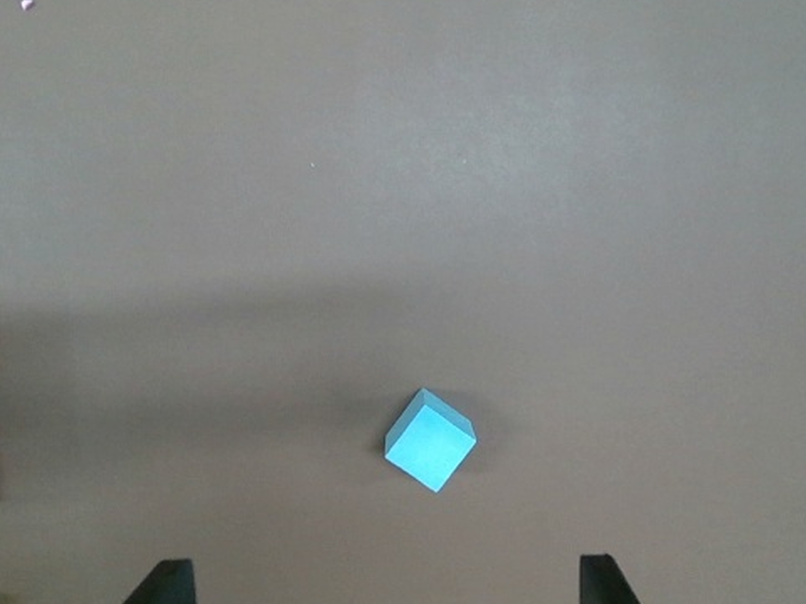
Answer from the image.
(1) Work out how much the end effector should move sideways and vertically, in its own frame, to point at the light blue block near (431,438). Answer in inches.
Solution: right: 0.5 / down: 3.4
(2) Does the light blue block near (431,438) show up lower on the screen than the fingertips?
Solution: no
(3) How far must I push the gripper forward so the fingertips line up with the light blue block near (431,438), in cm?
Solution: 40.4
